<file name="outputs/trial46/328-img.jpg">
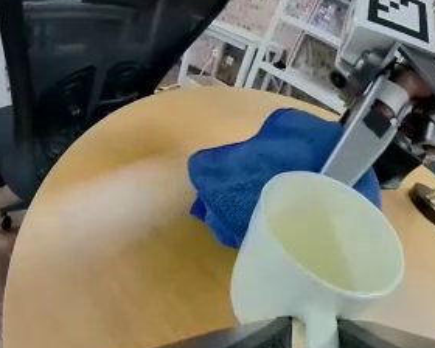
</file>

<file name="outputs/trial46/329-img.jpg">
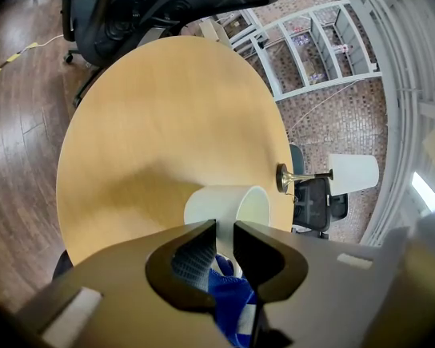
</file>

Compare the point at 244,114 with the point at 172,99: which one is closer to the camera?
the point at 172,99
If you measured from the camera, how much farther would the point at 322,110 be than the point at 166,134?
around 49.4 in
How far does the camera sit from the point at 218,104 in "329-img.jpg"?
around 8.7 in
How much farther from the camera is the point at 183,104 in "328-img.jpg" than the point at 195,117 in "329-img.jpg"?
8.5 in
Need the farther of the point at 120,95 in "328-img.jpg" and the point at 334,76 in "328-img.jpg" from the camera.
the point at 120,95 in "328-img.jpg"
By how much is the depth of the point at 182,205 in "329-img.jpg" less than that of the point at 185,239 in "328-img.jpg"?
1.1 in
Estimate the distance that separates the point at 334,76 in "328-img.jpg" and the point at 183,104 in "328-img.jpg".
around 10.1 in
